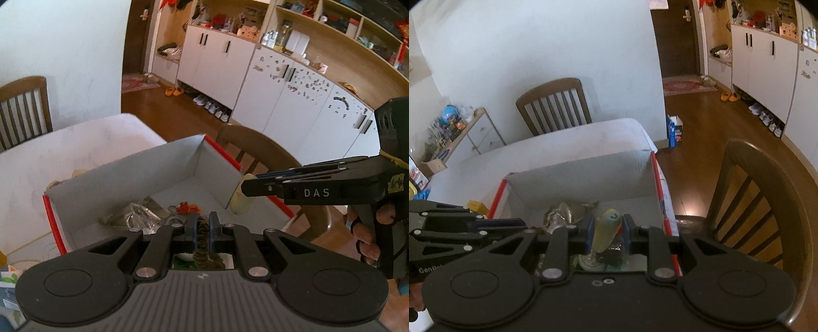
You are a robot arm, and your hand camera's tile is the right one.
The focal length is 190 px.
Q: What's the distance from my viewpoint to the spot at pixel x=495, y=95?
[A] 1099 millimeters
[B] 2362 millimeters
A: [A] 1099 millimeters
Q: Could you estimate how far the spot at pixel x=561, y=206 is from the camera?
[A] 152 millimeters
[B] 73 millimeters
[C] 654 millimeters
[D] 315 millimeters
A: [D] 315 millimeters
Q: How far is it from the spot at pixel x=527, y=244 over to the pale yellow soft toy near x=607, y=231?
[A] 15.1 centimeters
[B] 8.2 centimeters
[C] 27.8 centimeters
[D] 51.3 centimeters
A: [B] 8.2 centimeters
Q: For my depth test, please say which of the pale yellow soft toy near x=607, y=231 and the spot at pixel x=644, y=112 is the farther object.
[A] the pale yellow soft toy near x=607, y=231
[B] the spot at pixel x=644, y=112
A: [B] the spot at pixel x=644, y=112
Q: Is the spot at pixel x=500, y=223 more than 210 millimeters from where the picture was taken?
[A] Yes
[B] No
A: [B] No
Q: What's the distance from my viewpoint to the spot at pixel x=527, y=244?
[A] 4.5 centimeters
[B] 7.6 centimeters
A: [B] 7.6 centimeters
